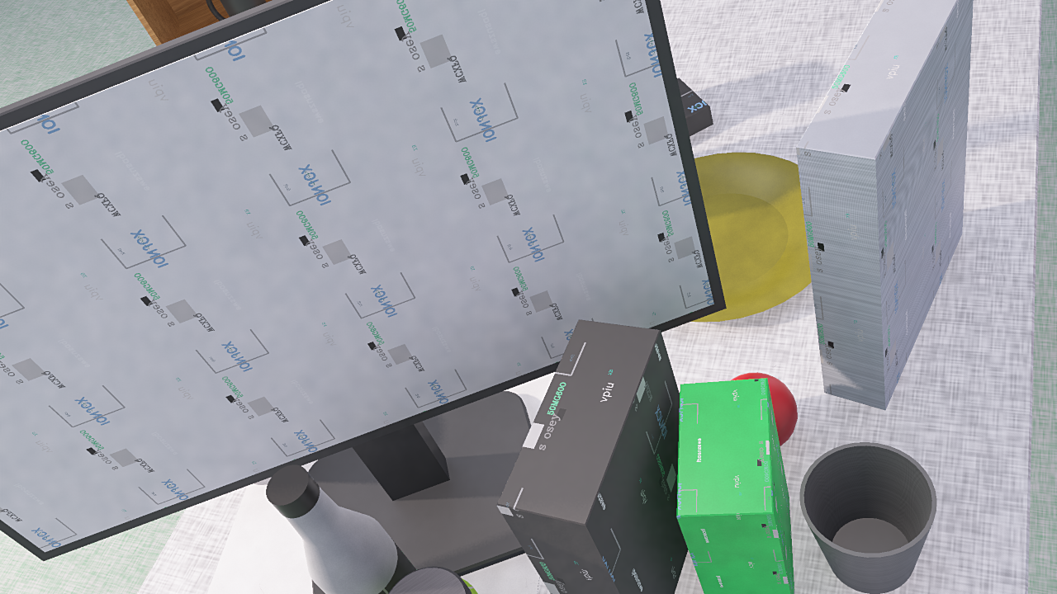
depth of the bottle @ [337, 538]
Roughly is fine. Answer: 667 mm
Tell me the distance from the viewpoint to the monitor @ [332, 258]. Roughly is fine. Answer: 662 mm
between the box @ [603, 469] and the cup @ [869, 513] which is further from camera Answer: the cup
How far back from the lens is pixel [855, 291]? Roughly is fine. Answer: 719 mm
Please report the distance between the lens and pixel [973, 181]. Roughly is fine. Answer: 946 mm
Quick one: how much further out is pixel [715, 124] than pixel [205, 336]? Roughly is fine. Answer: 423 mm
does pixel [24, 10] sit further than 9000 mm away from the lens
(yes/no) Answer: no
distance the cup @ [869, 513] and the bottle @ [337, 538]
Roughly is fine. Answer: 397 mm
